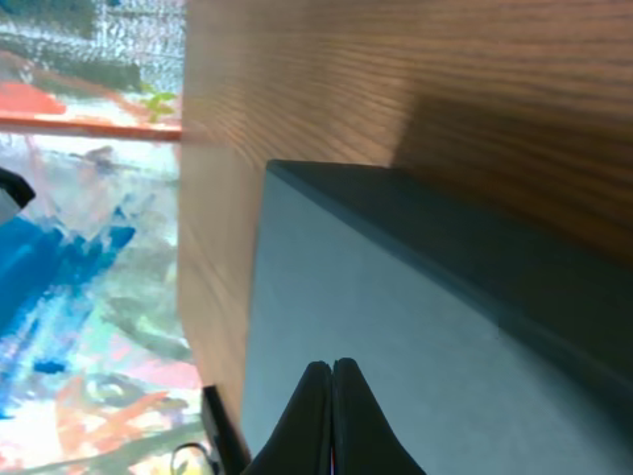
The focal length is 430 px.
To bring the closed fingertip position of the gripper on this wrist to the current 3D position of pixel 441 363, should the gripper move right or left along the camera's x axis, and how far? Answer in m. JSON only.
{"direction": "right", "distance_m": 0.034}

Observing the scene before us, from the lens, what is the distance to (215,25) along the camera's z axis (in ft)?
1.939

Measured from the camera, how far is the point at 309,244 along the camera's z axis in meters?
0.189

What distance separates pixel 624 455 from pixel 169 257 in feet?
3.351

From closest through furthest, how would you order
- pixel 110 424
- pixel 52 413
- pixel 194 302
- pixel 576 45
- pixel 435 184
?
pixel 576 45 < pixel 435 184 < pixel 194 302 < pixel 52 413 < pixel 110 424

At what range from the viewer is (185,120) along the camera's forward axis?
806 mm

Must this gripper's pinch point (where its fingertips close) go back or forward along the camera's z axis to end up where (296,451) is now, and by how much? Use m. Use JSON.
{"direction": "back", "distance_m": 0.034}

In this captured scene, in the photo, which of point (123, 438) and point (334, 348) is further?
point (123, 438)

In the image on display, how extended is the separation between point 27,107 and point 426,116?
0.838 m

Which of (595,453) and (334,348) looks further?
(334,348)

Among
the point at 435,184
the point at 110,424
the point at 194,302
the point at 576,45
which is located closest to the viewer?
the point at 576,45

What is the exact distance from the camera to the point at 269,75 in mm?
424

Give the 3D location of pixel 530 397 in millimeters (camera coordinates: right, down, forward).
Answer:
(50, 37, 98)

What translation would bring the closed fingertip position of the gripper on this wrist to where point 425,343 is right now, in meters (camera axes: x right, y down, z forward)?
(0.031, -0.002, 0.033)

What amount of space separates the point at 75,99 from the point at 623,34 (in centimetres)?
90.2

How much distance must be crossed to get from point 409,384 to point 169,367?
1.125 meters

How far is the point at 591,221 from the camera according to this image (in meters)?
0.155

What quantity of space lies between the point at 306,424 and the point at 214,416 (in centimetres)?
64.6

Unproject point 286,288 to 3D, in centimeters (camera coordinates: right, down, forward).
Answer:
(-1.4, 2.5, 21.2)

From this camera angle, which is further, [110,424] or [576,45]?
[110,424]

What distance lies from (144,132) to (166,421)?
80.6 cm

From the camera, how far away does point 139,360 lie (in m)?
1.099

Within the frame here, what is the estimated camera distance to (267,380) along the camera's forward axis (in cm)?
24.5

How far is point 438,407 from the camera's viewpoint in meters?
0.125

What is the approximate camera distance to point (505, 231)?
0.169 metres

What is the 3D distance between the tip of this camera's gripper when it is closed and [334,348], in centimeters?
8.2

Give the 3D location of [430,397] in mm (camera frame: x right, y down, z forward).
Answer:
(34, 48, 128)
